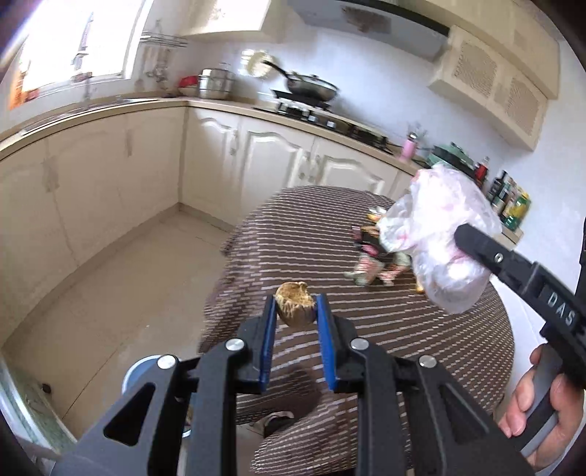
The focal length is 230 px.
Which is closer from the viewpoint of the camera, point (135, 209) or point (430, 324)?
point (430, 324)

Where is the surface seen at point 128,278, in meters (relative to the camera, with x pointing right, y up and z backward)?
(-0.848, -0.169, -0.913)

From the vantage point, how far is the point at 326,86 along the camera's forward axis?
1033 mm

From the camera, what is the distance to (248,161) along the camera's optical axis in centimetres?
112.2

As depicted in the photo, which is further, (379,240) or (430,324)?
(379,240)

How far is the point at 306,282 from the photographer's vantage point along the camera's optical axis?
25.7cm

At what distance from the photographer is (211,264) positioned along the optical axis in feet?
3.87

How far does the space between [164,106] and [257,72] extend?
0.80 meters

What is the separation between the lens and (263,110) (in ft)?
3.39

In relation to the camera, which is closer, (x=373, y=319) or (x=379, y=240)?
(x=373, y=319)

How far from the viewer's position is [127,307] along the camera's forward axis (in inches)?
31.34

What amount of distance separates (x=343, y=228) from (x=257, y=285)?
0.668 ft

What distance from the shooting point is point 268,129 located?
998 millimetres

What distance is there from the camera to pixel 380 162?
2.982 feet

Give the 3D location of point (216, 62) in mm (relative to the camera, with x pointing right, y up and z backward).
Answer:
(-640, 1489, -1308)

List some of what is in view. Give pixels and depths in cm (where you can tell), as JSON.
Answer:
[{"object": "dotted table", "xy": [300, 234], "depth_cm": 33.4}, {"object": "clear plastic bag", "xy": [439, 234]}]

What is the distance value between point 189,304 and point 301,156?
2.871ft

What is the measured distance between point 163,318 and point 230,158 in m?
0.89
